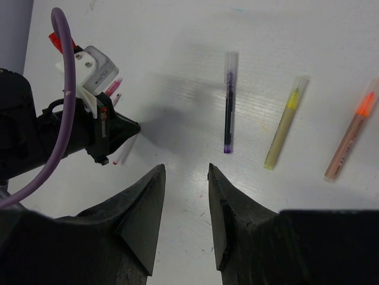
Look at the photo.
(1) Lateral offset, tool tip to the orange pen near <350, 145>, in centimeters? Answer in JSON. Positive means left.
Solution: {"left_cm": -18}
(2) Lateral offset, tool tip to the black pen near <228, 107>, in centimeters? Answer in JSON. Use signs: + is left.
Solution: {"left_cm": -5}
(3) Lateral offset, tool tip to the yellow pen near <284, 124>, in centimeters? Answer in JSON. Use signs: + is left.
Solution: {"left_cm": -12}
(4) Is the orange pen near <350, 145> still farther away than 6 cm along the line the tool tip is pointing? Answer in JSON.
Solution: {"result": true}
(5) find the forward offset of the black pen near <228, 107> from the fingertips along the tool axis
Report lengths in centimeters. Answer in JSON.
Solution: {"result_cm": 16}
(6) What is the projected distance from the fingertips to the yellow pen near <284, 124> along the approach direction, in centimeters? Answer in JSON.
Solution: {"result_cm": 12}
